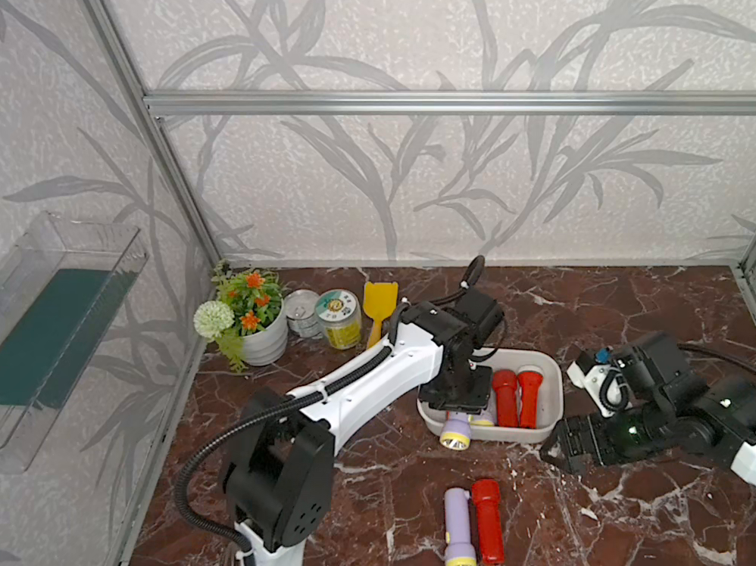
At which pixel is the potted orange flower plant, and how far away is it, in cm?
(247, 318), 96.9 cm
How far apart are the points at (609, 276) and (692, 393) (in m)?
0.653
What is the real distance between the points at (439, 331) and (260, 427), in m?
0.224
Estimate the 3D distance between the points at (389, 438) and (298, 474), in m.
0.493
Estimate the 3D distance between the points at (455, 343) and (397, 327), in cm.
7.1
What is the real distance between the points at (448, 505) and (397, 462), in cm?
12.5
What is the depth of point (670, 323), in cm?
115.7
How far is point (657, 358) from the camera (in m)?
0.588
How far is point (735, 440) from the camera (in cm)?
50.7
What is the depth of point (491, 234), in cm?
122.3
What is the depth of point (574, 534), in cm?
86.6
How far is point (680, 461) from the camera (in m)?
0.943
